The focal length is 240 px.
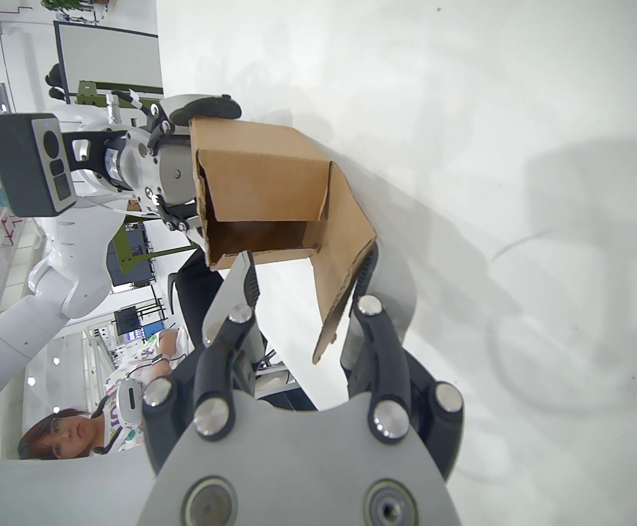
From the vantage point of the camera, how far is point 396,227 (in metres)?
0.15

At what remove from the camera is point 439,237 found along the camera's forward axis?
132 mm

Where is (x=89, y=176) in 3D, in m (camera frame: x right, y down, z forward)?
(-0.232, -0.078, 0.238)

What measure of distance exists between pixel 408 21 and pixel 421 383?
166mm

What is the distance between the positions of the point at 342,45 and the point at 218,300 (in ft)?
0.57

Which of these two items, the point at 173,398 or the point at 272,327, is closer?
the point at 173,398

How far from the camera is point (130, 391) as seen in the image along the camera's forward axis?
0.77 metres

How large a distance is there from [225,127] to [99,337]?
24.139 ft

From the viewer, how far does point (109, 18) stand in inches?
120.81

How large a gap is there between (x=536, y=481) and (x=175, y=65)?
63.8 cm

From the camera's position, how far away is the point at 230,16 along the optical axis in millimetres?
232

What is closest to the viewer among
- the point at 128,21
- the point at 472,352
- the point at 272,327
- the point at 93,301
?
the point at 472,352

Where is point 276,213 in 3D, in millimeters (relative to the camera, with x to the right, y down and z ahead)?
(-23, -25, 161)

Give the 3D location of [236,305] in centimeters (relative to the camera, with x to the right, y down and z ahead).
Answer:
(-3.0, 2.2, 9.5)

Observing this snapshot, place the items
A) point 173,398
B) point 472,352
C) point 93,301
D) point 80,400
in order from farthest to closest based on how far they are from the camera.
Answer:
point 80,400, point 93,301, point 472,352, point 173,398

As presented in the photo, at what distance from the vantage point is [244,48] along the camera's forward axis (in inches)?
9.02

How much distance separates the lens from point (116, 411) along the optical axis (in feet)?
2.48

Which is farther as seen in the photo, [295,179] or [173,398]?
[295,179]

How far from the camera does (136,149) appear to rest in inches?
8.03

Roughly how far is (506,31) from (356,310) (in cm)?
13.0

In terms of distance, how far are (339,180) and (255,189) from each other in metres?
0.05

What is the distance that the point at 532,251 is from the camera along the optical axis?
10.0 cm

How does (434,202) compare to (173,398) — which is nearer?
(173,398)
